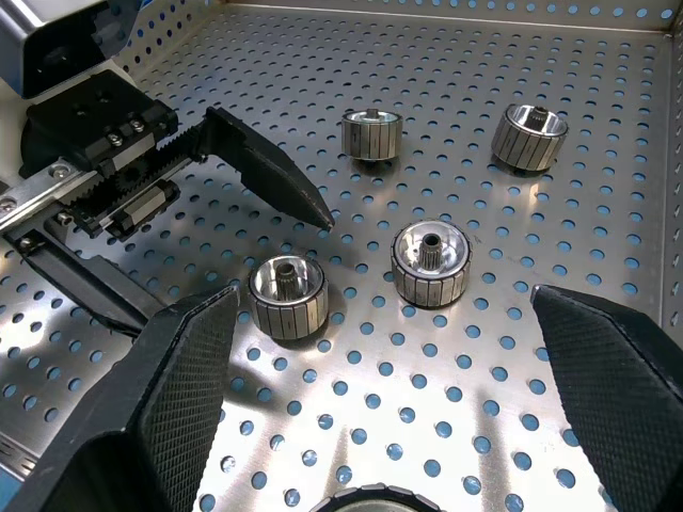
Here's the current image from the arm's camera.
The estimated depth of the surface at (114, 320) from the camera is 13 cm.
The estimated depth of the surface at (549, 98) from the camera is 28 cm.
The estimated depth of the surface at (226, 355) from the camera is 9 cm.
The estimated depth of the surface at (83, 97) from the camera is 15 cm.
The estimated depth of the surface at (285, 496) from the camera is 15 cm.
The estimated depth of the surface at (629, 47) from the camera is 30 cm.
